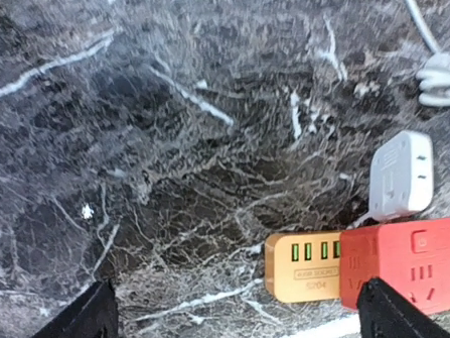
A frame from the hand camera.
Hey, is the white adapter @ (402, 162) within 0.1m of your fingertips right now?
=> no
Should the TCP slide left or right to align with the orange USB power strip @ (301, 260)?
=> right
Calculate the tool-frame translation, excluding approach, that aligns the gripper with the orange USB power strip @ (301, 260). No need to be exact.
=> right by 0.04m, then down by 0.09m
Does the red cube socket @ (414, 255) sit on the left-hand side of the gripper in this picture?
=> no
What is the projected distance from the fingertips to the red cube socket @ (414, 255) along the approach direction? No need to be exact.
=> ~0.06m
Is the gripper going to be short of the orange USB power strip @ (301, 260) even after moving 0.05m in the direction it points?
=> yes
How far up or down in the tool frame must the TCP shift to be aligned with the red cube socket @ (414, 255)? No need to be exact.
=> down by 0.06m
